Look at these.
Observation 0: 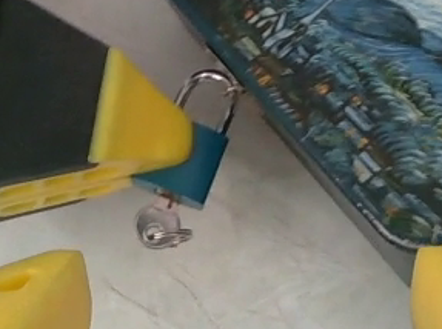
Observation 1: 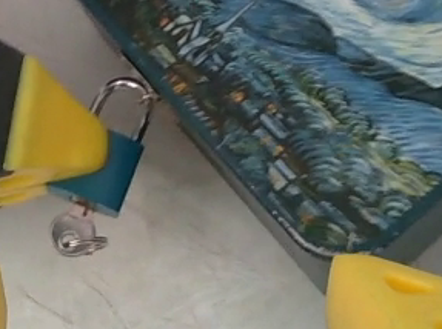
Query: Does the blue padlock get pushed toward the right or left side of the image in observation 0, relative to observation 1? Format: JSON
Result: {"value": "right"}
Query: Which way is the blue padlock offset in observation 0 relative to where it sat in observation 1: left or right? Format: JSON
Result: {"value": "right"}
